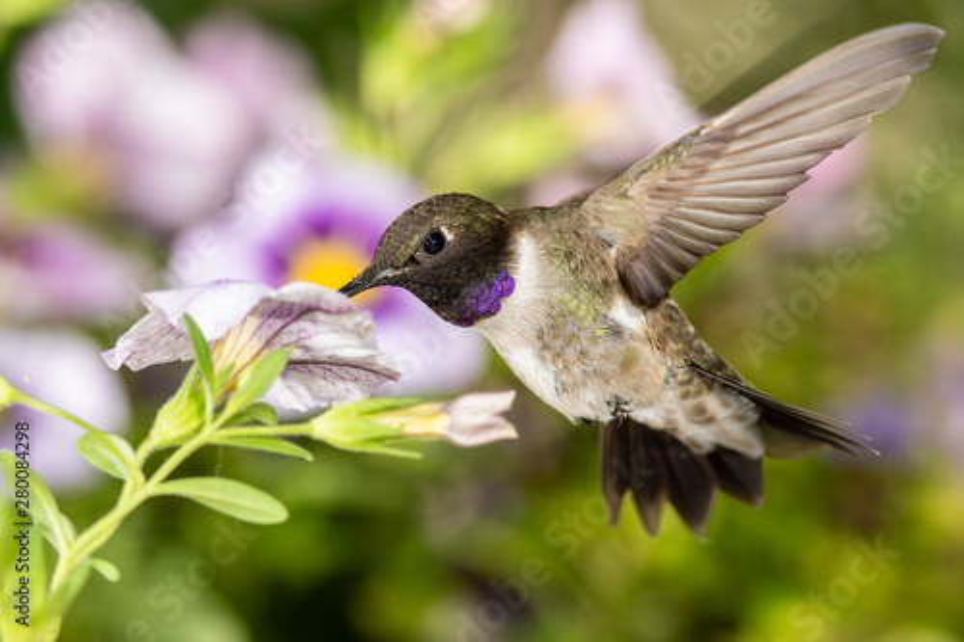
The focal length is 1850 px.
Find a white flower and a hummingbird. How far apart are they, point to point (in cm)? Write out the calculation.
White flower: pixel (263, 332), depth ≈ 26.3 cm
Hummingbird: pixel (631, 267), depth ≈ 28.4 cm
Offset across the image ≈ 5.5 cm
Depth offset = 28.4 − 26.3 = 2.1 cm
Total distance = √(offset across the image² + depth offset²) = √(5.5² + 2.1²) = 5.9 cm
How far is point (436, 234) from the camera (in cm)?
25.3
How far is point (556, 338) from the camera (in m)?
0.270
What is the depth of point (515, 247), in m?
0.269
